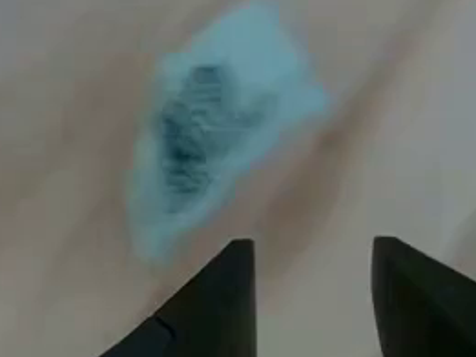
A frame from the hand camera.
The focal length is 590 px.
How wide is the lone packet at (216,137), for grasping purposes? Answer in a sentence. The estimated width of the lone packet at (216,137) is 3.1 cm.
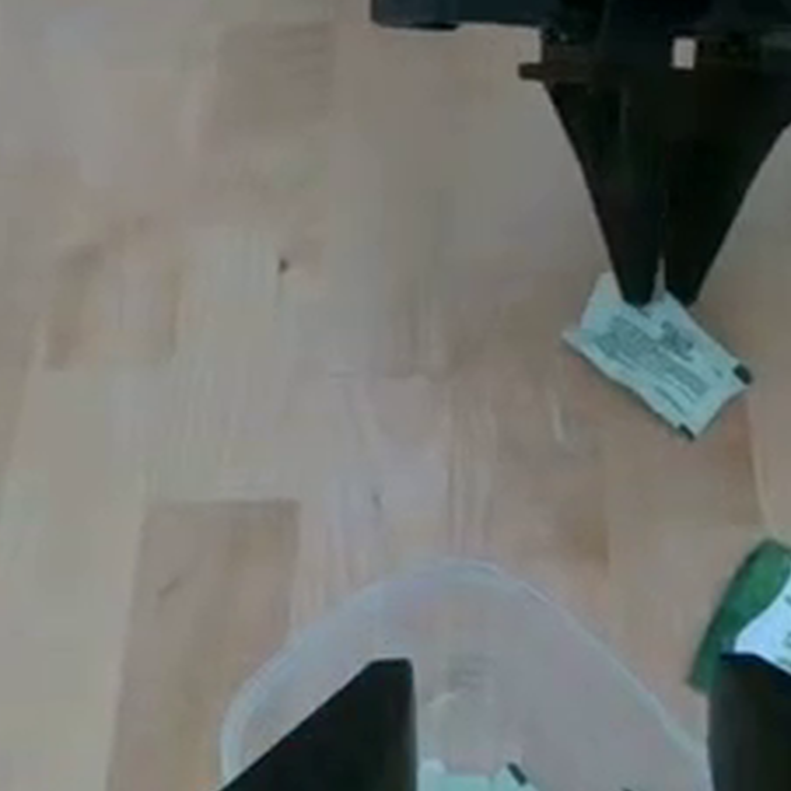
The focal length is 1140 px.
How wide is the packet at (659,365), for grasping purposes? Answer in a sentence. The estimated width of the packet at (659,365) is 3.3 cm.
